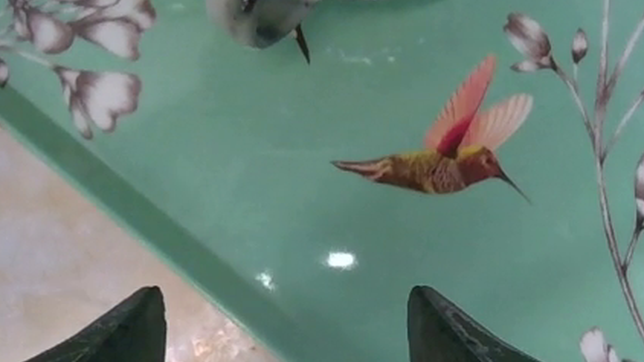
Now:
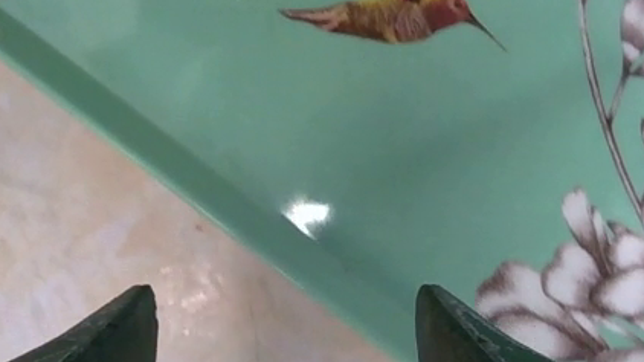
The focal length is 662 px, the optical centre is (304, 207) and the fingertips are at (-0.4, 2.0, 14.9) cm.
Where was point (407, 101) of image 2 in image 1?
[442, 245]
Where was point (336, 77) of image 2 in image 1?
[378, 220]
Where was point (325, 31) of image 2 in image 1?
[371, 180]
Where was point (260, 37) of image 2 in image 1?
[311, 181]
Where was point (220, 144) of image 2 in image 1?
[270, 273]
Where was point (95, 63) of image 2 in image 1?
[166, 200]
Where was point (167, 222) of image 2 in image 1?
[225, 342]
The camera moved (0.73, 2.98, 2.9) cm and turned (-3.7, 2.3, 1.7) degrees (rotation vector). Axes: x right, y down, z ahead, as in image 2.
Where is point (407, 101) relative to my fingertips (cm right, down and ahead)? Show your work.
Same point in image 1: (442, 245)
Lens distortion: small
Without the rotation = (442, 245) rotated by (3.7, -2.3, -1.7) degrees = (415, 198)
Disparity in y = 198 − 101 = 97 px
Pixels from centre = 198 − 207 = -9 px
Depth = (focal length × move down − pixels from centre × move ahead) ÷ disparity = (662 × 2.98 − (-9) × 2.9) ÷ 97 = (1972.76 − (-26.1)) ÷ 97 = 1998.86 ÷ 97 = 20.6 cm
Right of the camera = (x − centre x) × depth ÷ focal length = (407 − 304) × 20.6 ÷ 662 = 3.2 cm
Down from the camera = (y − centre y) × depth ÷ focal length = (101 − 207) × 20.6 ÷ 662 = -3.3 cm
Offset = (right, down, depth) − fingertips = (3.2, -3.3, 20.6) − (-0.4, 2.0, 14.9) = (3.6, -5.3, 5.7) cm
Between the fingers? no
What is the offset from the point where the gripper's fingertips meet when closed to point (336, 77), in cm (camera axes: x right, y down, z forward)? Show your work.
Same point in image 1: (378, 220)
Lens distortion: small
Without the rotation = (378, 220) rotated by (3.7, -2.3, -1.7) degrees = (351, 175)
Disparity in y = 175 − 77 = 98 px
Pixels from centre = 175 − 207 = -32 px
Depth = (focal length × move down − pixels from centre × move ahead) ÷ disparity = (662 × 2.98 − (-32) × 2.9) ÷ 98 = (1972.76 − (-92.8)) ÷ 98 = 2065.56 ÷ 98 = 21.1 cm
Right of the camera = (x − centre x) × depth ÷ focal length = (336 − 304) × 21.1 ÷ 662 = 1.0 cm
Down from the camera = (y − centre y) × depth ÷ focal length = (77 − 207) × 21.1 ÷ 662 = -4.1 cm
Offset = (right, down, depth) − fingertips = (1.0, -4.1, 21.1) − (-0.4, 2.0, 14.9) = (1.4, -6.1, 6.2) cm
Between the fingers? no
